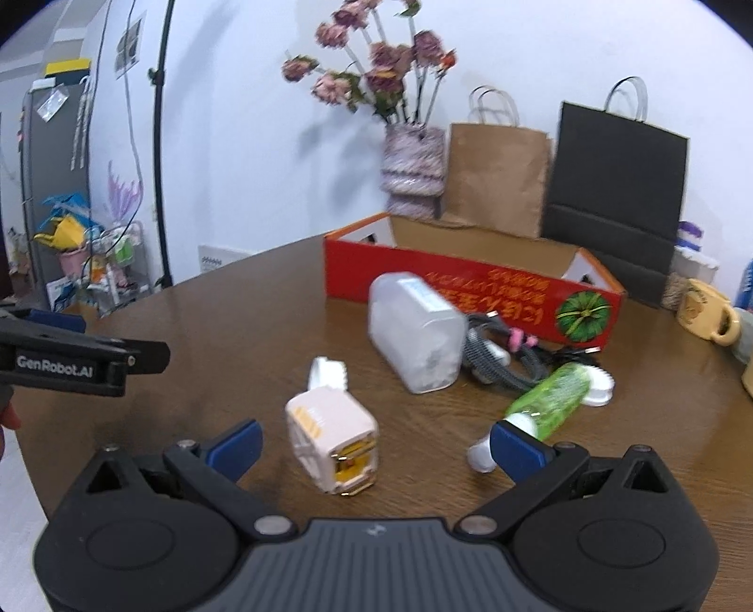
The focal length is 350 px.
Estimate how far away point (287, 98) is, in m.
0.820
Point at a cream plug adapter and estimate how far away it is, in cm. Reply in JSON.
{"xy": [332, 441], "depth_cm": 16.0}
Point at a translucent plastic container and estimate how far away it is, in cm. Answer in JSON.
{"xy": [413, 329], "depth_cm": 24.1}
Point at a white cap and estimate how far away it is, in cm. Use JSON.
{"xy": [327, 374], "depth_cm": 21.1}
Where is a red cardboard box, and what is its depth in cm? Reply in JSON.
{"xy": [470, 286], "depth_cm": 34.9}
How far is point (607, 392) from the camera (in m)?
0.248
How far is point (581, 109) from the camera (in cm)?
44.1
